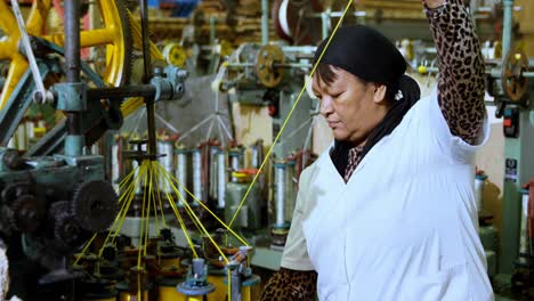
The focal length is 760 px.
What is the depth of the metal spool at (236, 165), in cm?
494.5
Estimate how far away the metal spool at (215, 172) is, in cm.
508.6
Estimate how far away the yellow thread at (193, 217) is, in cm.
214.4
